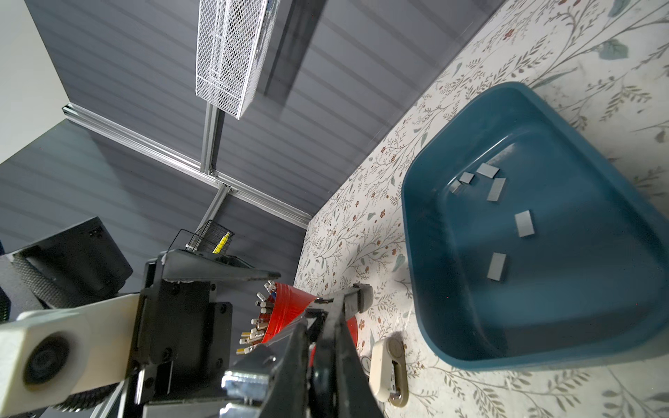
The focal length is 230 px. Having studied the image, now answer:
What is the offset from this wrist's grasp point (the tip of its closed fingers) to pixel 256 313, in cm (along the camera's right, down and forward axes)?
(-22.4, 30.0, 70.5)

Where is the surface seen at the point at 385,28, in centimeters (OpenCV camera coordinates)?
(13.1, -34.2, 48.5)

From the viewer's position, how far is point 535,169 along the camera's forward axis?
0.24 meters

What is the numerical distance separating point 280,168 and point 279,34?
411 mm

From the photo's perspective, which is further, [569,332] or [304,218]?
[304,218]

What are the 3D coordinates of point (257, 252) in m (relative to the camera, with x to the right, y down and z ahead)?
(-0.250, 0.175, 0.900)

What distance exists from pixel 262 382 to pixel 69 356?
4.44 inches

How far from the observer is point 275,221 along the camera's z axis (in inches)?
39.44

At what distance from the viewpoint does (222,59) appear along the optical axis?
0.48m

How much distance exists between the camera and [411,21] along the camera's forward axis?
0.47 m

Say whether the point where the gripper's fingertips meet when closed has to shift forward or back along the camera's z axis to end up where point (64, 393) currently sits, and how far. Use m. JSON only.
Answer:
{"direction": "forward", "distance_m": 0.017}

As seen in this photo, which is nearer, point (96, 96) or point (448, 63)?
point (448, 63)

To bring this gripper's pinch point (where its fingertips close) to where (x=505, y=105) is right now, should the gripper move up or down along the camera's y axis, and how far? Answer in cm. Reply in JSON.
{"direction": "up", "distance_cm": 15.1}

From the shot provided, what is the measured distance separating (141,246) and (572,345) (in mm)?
937

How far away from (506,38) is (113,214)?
3.438 feet

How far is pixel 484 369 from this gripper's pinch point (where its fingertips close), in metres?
0.14

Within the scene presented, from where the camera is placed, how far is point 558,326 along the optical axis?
0.18 m

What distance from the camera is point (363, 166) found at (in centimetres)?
68.2

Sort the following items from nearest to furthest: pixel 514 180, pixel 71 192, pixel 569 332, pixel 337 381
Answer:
pixel 337 381
pixel 569 332
pixel 514 180
pixel 71 192

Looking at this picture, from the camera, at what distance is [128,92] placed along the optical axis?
72.9cm

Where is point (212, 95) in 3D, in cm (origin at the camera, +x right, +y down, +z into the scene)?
(-25.5, -23.6, 54.4)

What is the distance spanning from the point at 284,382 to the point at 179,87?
2.690ft

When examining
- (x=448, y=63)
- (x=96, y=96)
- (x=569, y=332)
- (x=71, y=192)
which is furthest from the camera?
(x=96, y=96)

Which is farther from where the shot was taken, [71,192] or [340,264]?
[71,192]

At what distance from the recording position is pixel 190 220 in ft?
2.75

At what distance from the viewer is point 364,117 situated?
0.65 meters

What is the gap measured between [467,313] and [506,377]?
0.05 meters
